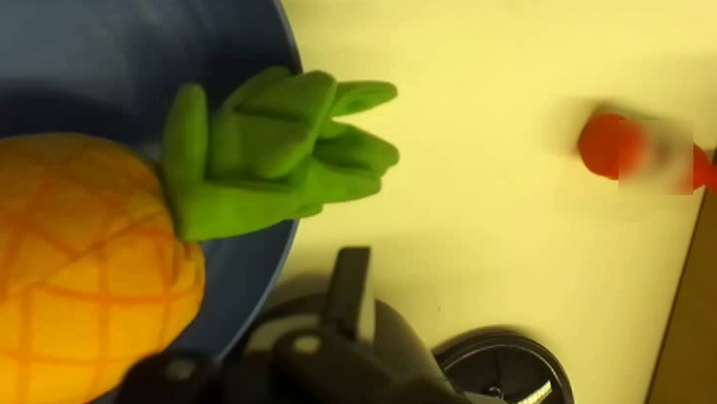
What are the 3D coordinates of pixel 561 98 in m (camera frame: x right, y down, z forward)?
(0.101, -0.052, 0.349)

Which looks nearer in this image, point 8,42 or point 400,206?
point 8,42

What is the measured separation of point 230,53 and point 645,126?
0.213m

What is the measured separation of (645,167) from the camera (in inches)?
13.62

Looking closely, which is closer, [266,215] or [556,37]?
[266,215]

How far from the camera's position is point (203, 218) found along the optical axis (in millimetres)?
216

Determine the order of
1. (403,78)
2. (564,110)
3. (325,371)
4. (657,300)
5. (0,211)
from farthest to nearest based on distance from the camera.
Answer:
(657,300) → (564,110) → (403,78) → (0,211) → (325,371)

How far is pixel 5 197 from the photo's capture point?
20.4 cm

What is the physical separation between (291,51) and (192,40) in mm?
39

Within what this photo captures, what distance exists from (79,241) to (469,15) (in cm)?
18.6

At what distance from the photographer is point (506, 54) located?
1.067 ft

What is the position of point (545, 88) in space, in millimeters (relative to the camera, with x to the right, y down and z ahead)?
(91, -55, 343)

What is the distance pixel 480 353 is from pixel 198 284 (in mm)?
202

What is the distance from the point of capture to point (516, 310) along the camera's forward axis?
1.312ft

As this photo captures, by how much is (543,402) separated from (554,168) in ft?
0.481

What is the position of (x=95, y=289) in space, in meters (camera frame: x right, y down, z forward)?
(-0.070, 0.023, 0.202)

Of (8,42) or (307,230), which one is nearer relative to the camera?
(8,42)

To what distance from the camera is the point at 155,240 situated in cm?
21.3

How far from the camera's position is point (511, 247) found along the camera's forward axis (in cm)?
37.8

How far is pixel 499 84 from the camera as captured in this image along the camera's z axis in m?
0.331

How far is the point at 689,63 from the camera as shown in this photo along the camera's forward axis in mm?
376

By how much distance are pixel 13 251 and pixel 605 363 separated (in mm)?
371

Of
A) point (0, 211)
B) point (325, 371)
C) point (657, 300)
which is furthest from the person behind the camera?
point (657, 300)
